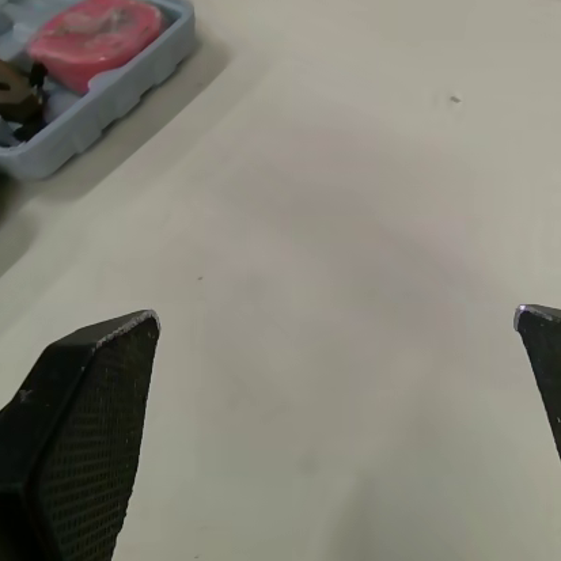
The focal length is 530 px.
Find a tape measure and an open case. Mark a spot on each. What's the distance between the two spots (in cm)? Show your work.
Tape measure: pixel (98, 31), depth ~ 23.7 cm
Open case: pixel (90, 106), depth ~ 21.6 cm
Difference across the image ~ 4.1 cm
Depth difference = 23.7 - 21.6 = 2.1 cm
Straight-line distance = sqrt(difference across the image**2 + depth difference**2) = sqrt(4.1**2 + 2.1**2) = 4.6 cm
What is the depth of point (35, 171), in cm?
20.9
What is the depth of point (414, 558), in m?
0.128
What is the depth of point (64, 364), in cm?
7.0
